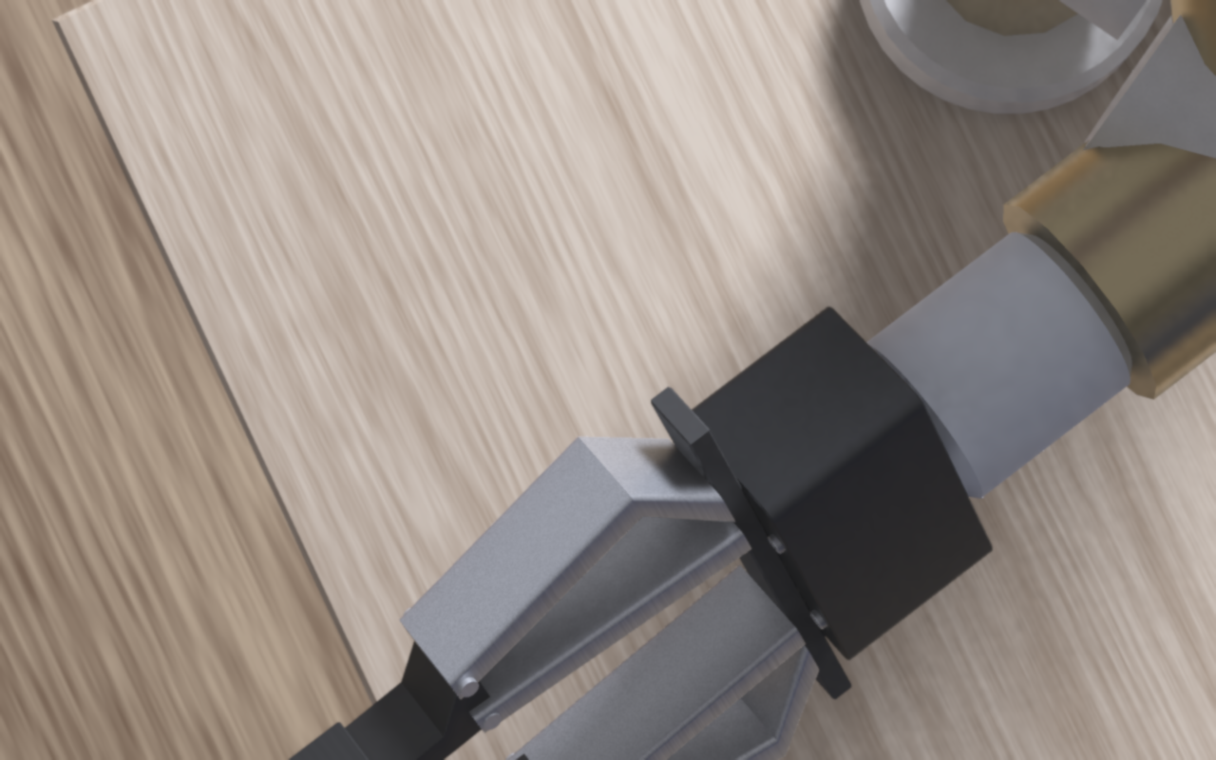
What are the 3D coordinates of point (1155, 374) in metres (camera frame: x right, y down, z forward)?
(0.129, -0.001, 0.973)

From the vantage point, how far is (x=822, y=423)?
95.1cm

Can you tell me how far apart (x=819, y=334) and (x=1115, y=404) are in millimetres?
398

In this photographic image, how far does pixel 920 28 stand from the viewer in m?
1.32

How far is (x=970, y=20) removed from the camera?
131.5 cm

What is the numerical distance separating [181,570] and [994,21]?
1.07m

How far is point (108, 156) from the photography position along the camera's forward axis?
7.546 feet

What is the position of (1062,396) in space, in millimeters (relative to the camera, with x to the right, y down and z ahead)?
(107, 4, 969)

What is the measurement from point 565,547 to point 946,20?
0.44m

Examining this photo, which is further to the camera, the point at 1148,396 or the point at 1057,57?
the point at 1057,57

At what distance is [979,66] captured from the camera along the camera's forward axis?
1319 millimetres

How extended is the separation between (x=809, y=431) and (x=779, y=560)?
0.04 m

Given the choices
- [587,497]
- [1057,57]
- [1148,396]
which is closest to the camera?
[587,497]

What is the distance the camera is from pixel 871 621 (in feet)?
3.23

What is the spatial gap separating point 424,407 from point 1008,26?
22.7cm

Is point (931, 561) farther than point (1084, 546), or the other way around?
point (1084, 546)

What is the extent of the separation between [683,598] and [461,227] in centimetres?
14.2

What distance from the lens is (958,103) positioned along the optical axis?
1345 millimetres

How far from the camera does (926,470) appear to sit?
0.96 metres

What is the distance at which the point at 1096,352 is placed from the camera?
3.177 feet

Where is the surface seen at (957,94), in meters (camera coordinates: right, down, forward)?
(0.113, -0.092, 1.329)

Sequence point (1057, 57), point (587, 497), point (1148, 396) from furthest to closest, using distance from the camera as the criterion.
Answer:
point (1057, 57) → point (1148, 396) → point (587, 497)
